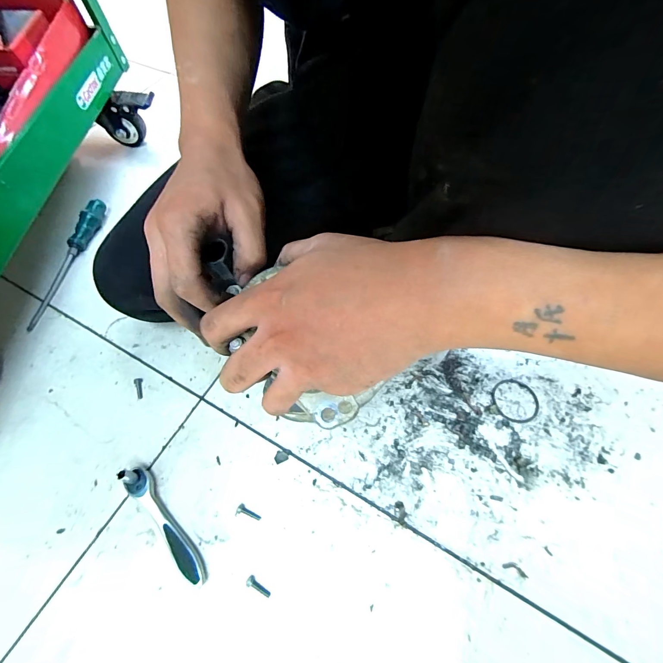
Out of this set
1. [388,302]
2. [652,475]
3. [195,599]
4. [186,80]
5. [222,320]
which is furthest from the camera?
[652,475]

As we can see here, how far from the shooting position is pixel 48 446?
404mm

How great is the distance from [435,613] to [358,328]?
345mm

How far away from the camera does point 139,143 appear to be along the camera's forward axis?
678 millimetres

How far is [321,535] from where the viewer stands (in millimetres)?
356

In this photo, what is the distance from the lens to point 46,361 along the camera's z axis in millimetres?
457

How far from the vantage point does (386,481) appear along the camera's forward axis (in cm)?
38.1

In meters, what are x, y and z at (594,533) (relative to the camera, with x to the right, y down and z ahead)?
(0.289, 0.222, 0.353)

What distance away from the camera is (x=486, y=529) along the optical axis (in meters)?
0.36

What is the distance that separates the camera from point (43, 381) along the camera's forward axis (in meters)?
0.44

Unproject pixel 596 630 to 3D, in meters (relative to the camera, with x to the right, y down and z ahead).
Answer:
(0.261, 0.294, 0.316)

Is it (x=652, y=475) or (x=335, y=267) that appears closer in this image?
(x=335, y=267)

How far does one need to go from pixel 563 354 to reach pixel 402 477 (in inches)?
11.45

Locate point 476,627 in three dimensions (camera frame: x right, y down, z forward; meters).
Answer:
(0.143, 0.293, 0.317)

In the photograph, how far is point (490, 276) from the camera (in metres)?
0.14

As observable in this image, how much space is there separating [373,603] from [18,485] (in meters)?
0.43

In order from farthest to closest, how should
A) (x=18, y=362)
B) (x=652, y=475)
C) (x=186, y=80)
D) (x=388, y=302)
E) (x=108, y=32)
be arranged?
(x=108, y=32), (x=18, y=362), (x=652, y=475), (x=186, y=80), (x=388, y=302)

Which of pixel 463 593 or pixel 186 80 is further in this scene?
pixel 463 593

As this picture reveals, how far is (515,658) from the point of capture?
1.008 feet

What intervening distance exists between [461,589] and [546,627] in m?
0.08

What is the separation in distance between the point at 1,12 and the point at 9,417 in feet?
2.00

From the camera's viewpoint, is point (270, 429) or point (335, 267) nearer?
point (335, 267)

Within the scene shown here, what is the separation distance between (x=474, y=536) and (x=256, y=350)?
1.128 ft
